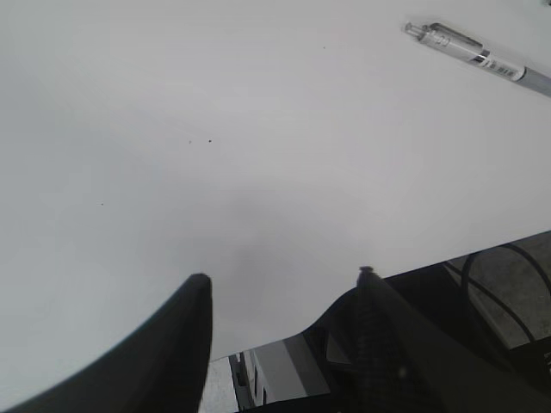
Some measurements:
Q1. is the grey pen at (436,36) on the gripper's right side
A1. Yes.

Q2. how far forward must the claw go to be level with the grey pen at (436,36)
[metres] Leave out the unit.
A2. 0.211

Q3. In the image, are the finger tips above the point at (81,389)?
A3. Yes.

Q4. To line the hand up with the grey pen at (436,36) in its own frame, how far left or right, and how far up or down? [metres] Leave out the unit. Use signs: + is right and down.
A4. 0.107, -0.067

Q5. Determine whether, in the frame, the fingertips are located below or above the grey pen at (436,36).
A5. Below.

